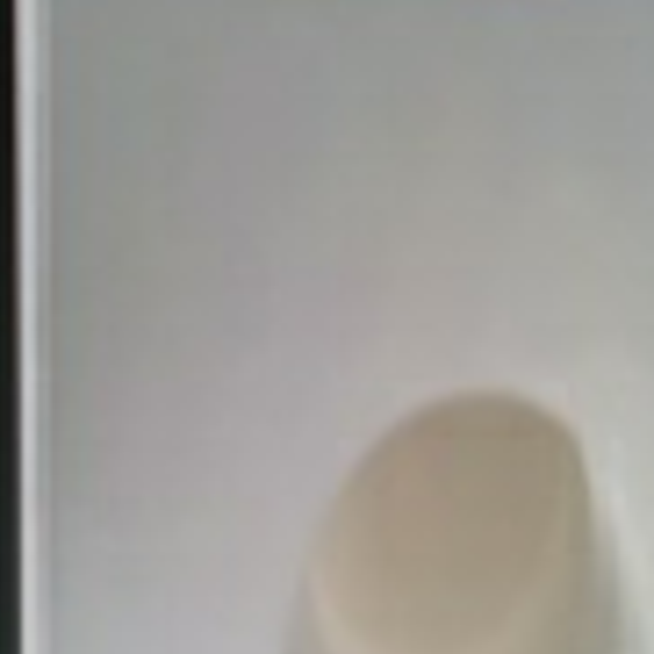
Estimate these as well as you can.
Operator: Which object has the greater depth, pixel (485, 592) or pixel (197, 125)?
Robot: Pixel (485, 592).
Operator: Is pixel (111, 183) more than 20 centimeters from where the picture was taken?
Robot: Nope.
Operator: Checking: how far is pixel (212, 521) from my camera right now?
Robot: 7.4 centimeters.
